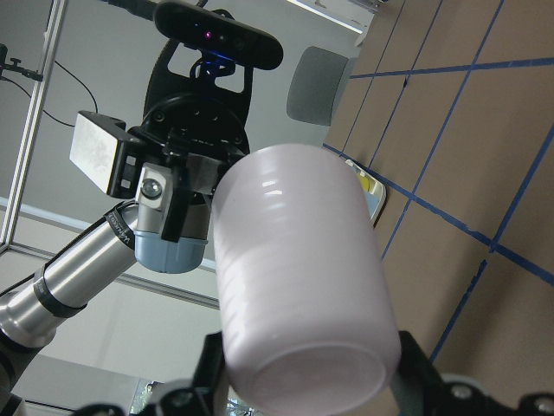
- Quick one: depth of the spot at pixel x=170, y=389?
- approximately 114 mm
- Looking at this photo, what's the depth of the spot at pixel x=396, y=186?
- approximately 804 mm
- What is the distance between the spot at pixel x=429, y=92 and the spot at pixel x=357, y=308, measured point to point?
- approximately 774 mm
- Let me know whether the spot at pixel x=357, y=308 is farther from the camera than 50 mm. Reply YES or NO.
- YES
- From where the camera stands, is the spot at pixel x=235, y=143 or the spot at pixel x=299, y=392 closer?
- the spot at pixel x=299, y=392
- What is the depth value of the spot at pixel x=429, y=92?
- approximately 797 mm
- Please verify whether the lens is less than 100 mm from the spot at pixel x=214, y=177. Reply YES or NO.
- NO
- what's the real distance the spot at pixel x=299, y=392 to the spot at pixel x=396, y=186
- approximately 715 mm
